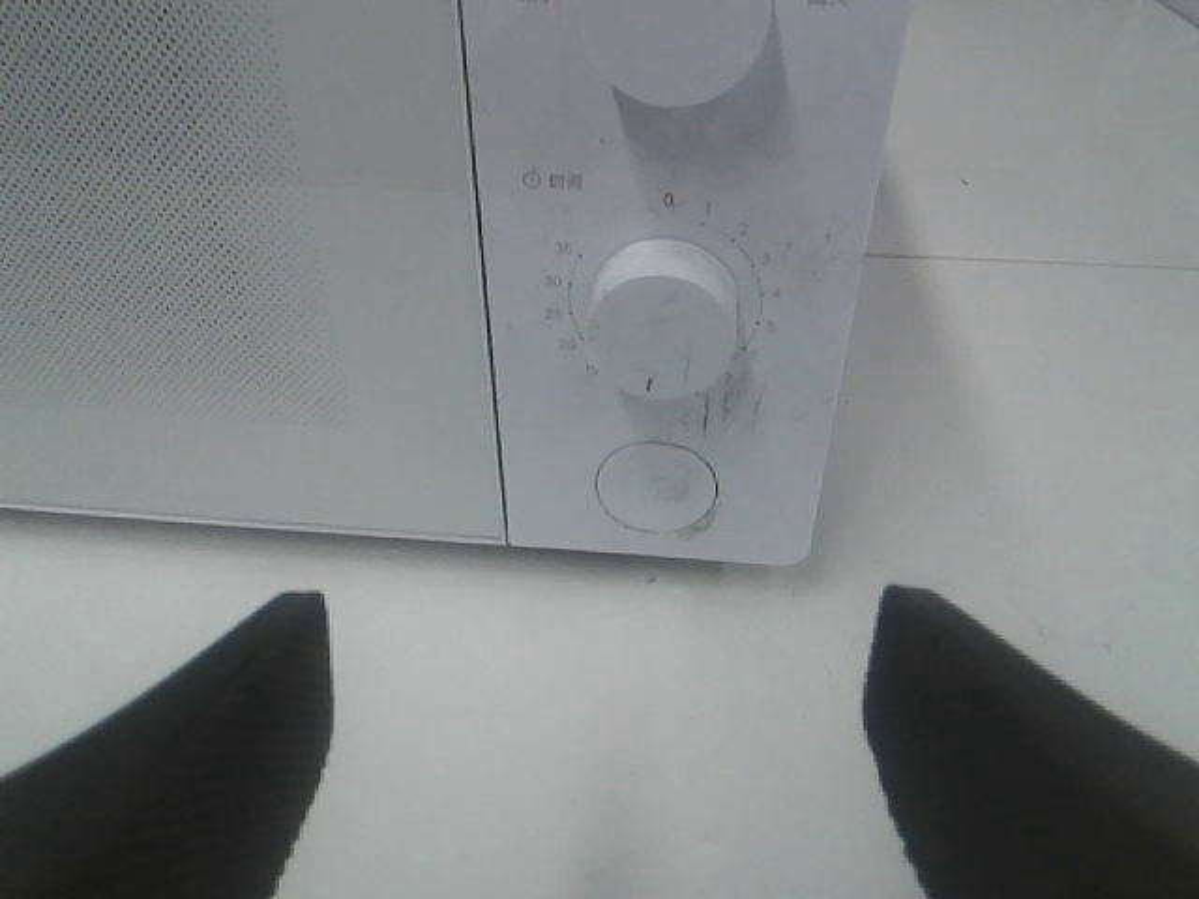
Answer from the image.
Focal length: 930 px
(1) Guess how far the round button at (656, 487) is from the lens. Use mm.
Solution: 274 millimeters
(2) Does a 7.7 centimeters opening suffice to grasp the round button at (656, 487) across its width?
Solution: yes
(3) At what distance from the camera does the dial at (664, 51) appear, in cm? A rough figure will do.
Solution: 18 centimeters
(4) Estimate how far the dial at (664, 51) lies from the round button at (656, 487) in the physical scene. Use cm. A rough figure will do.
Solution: 13 centimeters
